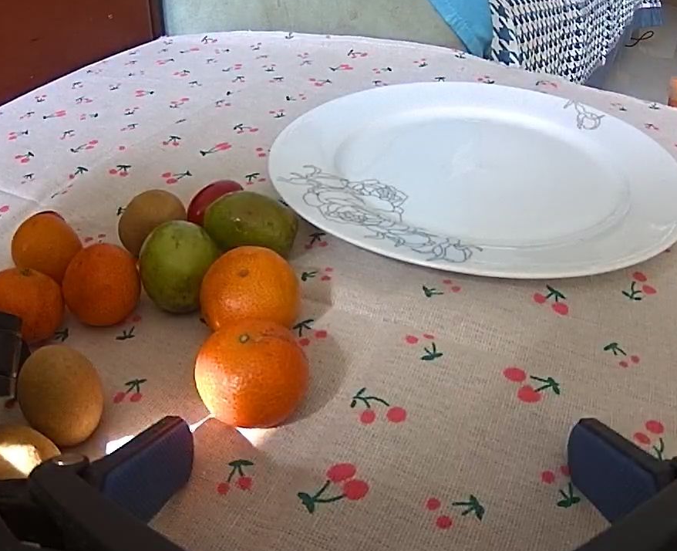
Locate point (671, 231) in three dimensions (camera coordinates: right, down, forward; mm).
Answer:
(134, -19, 205)

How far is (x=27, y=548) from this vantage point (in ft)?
0.193

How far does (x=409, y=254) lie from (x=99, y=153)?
0.208 metres

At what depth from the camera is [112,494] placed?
3.69 inches

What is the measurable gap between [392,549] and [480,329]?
0.083 metres

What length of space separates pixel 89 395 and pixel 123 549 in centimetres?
9.9

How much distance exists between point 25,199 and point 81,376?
6.46 inches

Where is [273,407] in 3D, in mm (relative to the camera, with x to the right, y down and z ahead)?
(-17, 34, 148)

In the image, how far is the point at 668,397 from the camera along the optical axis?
0.157 metres

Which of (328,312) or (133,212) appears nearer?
(328,312)

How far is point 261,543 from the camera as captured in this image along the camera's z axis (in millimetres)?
129

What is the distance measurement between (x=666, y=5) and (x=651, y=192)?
117.46 inches

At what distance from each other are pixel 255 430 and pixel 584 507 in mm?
93

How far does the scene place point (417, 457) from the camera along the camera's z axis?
0.484 ft

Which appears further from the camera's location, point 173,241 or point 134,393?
point 173,241

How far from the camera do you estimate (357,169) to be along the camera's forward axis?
273 mm

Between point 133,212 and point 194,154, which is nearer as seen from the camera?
point 133,212

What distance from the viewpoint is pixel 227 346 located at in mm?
152

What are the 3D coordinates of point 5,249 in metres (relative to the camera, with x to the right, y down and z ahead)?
(-0.156, -0.013, 0.237)

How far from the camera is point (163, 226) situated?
19.8cm

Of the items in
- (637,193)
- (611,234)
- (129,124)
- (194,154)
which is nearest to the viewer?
(611,234)

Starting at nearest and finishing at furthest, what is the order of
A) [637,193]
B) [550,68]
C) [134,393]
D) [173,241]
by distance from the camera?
[134,393]
[173,241]
[637,193]
[550,68]

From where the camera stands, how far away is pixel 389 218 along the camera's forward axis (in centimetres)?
23.3
